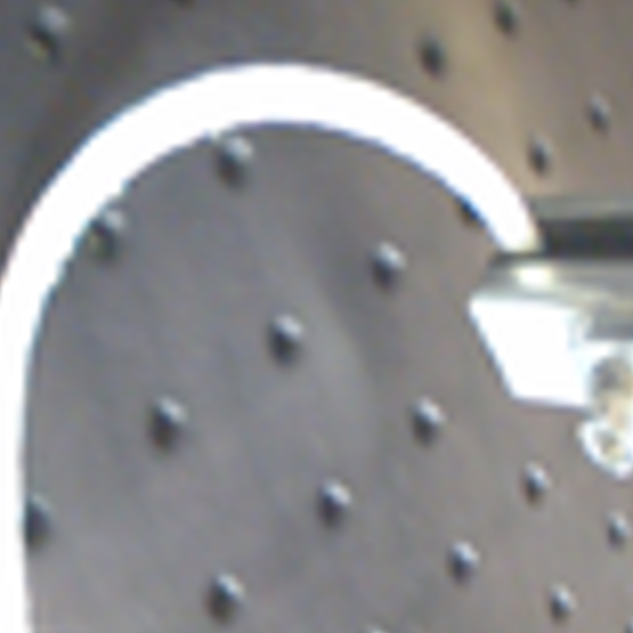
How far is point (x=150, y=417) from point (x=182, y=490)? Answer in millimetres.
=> The distance is about 10 mm.
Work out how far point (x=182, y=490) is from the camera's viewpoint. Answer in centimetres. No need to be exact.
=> That's 14 cm.
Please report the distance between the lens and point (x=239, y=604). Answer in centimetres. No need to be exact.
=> Roughly 14 cm from the viewpoint.
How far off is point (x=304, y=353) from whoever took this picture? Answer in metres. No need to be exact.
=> Close to 0.15 m.
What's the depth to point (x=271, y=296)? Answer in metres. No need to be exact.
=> Somewhere near 0.15 m.
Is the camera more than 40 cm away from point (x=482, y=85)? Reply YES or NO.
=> NO
